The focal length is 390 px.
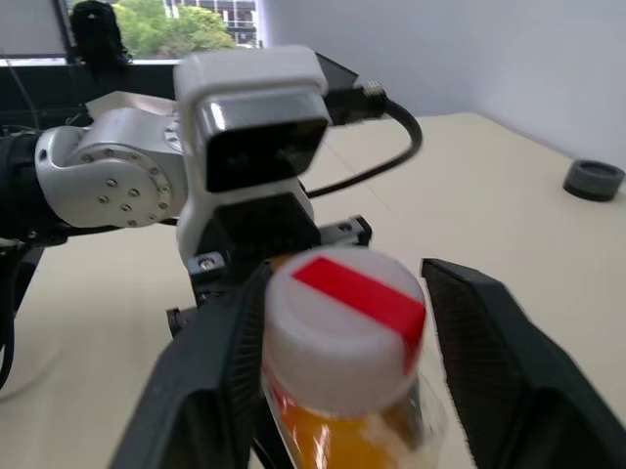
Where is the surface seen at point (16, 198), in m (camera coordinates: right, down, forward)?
(-0.145, -0.019, 0.190)

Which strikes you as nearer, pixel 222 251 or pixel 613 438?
pixel 613 438

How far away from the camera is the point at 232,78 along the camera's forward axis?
0.11 m

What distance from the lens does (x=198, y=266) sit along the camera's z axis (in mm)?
137

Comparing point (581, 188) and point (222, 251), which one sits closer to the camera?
point (222, 251)

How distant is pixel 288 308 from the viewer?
3.49 inches

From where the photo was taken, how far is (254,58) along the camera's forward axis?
113 mm

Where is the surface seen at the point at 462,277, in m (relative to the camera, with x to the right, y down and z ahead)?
(0.033, 0.009, 0.081)

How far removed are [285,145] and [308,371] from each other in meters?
0.07

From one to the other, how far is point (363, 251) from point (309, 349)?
1.45 inches

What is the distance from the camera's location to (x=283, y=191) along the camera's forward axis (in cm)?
15.2

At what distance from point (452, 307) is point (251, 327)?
0.04m

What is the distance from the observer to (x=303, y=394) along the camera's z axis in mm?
88

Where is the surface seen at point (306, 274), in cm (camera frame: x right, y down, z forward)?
(0.0, 1.0, 9.9)

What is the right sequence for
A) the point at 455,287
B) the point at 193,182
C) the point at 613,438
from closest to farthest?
the point at 613,438 < the point at 455,287 < the point at 193,182

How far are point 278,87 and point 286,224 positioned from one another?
0.175ft

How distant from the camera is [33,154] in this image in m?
0.19

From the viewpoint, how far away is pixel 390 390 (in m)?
0.09

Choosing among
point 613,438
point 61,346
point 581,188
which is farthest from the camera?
point 581,188

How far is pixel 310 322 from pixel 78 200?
16.4cm

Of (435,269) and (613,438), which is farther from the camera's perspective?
(435,269)

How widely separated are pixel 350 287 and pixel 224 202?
0.229 feet

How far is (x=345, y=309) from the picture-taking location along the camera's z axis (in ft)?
0.29
